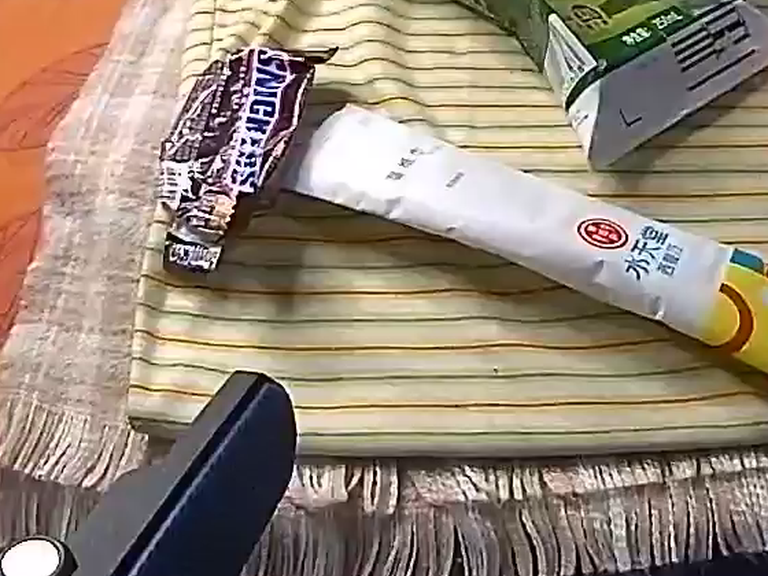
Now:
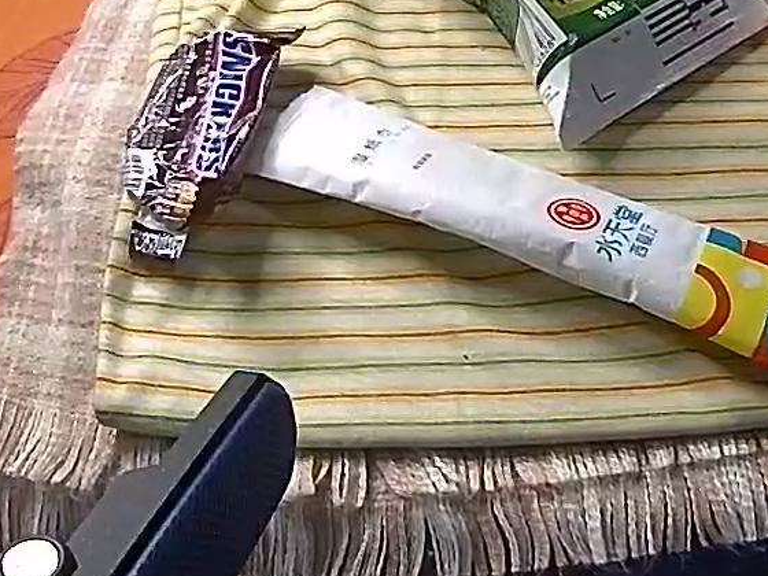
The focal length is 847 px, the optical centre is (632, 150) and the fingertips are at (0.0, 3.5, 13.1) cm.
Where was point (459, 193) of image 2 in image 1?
[491, 211]
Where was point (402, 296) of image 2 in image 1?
[434, 311]
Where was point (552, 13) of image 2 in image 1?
[581, 38]
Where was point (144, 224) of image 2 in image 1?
[178, 235]
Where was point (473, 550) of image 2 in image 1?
[501, 557]
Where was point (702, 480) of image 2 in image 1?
[724, 491]
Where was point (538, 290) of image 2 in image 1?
[566, 306]
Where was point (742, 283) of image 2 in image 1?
[764, 302]
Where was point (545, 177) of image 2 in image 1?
[574, 198]
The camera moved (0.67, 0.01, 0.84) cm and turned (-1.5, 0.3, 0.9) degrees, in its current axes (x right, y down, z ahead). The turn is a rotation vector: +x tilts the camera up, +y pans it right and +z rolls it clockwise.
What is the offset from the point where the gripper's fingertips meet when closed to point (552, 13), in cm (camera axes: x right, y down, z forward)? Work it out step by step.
Match in image 1: (581, 38)
Lens distortion: too large to triangulate
Estimated depth ≈ 25.9 cm
Right of the camera = (x − centre x) × depth ÷ focal length = (552 − 632) × 25.9 ÷ 847 = -2.4 cm
Down from the camera = (y − centre y) × depth ÷ focal length = (13 − 150) × 25.9 ÷ 847 = -4.2 cm
Offset = (right, down, depth) − fingertips = (-2.4, -4.2, 25.9) − (0.0, 3.5, 13.1) = (-2.4, -7.7, 12.8) cm
Between the fingers? no
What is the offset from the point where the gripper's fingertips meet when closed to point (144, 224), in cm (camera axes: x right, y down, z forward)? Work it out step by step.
Match in image 1: (178, 235)
Lens distortion: too large to triangulate
Estimated depth ≈ 22.0 cm
Right of the camera ≈ -14.4 cm
Down from the camera ≈ 2.2 cm
Offset = (right, down, depth) − fingertips = (-14.4, 2.2, 22.0) − (0.0, 3.5, 13.1) = (-14.4, -1.3, 8.9) cm
Between the fingers? no
